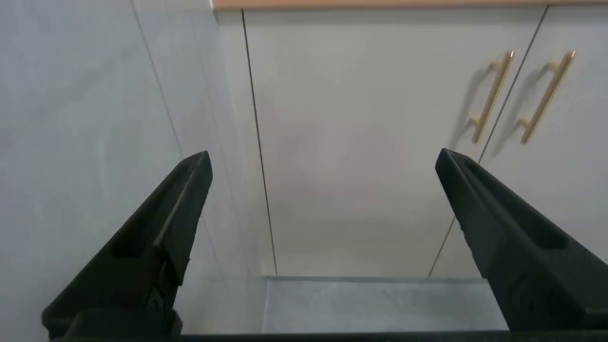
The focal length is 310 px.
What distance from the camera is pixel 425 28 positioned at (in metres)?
0.393

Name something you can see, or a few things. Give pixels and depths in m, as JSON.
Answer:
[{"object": "white cabinet doors", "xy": [380, 142], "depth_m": 0.523}]

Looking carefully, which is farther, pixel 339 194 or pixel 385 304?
pixel 385 304

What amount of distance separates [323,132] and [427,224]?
0.332 m

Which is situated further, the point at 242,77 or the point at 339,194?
the point at 339,194

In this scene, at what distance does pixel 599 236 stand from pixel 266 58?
2.586 ft

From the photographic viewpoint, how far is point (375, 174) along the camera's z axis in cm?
57.3

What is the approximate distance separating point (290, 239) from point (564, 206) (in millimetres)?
564

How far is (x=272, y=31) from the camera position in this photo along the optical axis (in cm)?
39.5

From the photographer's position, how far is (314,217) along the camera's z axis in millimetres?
658

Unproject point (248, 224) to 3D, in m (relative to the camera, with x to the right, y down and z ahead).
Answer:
(-0.107, 0.098, 0.615)

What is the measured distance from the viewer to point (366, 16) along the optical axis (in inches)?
15.09

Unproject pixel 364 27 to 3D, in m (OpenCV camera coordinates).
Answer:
(0.078, -0.188, 0.392)

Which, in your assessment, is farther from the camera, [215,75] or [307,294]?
[307,294]

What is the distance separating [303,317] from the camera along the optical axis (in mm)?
813

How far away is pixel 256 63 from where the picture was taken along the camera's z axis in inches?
16.66

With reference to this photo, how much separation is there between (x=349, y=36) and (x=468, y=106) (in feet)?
0.723

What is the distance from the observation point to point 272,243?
0.720 metres
